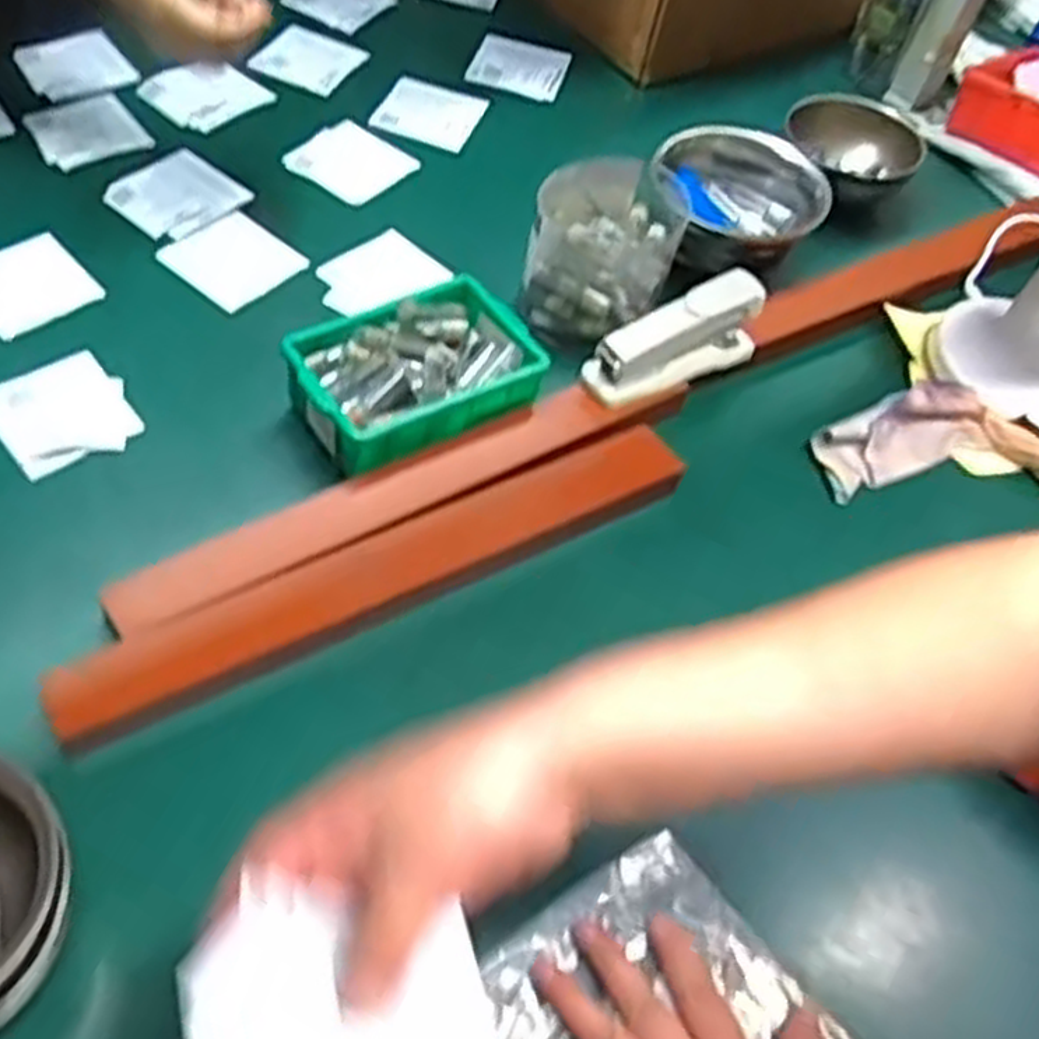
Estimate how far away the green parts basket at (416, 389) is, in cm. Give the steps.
Endpoints: (297, 416), (525, 327)
Actual size: about 15.7 cm
Size in pixels = sqrt((525 - 297)^2 + (416 - 327)^2) = 245 px
Focal length: about 1010 px
Depth = focal length * actual size / size in pixels = 1010 * 15.7 / 245 = 64.7 cm
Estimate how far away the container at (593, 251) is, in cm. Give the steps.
Endpoints: (594, 158), (594, 346)
Actual size: about 13.3 cm
Size in pixels = 346 - 158 = 188 px
Depth = focal length * actual size / size in pixels = 1010 * 13.3 / 188 = 71.5 cm
